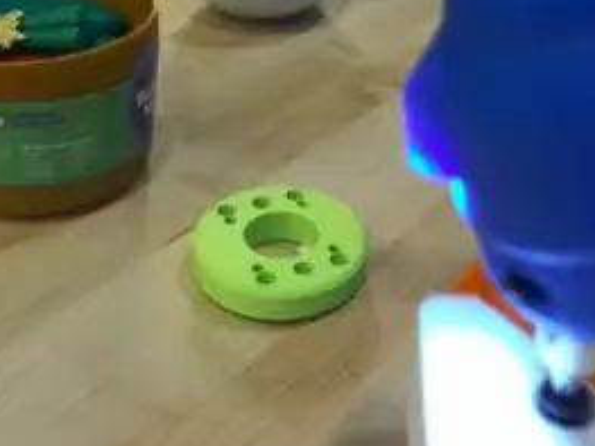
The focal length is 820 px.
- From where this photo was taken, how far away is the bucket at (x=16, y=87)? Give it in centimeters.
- ~40 cm.
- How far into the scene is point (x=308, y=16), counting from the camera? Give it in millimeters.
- ~683 mm.
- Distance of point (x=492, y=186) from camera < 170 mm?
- Yes.
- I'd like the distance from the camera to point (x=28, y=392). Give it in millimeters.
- ~367 mm.
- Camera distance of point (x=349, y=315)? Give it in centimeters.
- ~41 cm.
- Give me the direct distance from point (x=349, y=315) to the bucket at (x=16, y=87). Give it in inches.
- ~8 in.
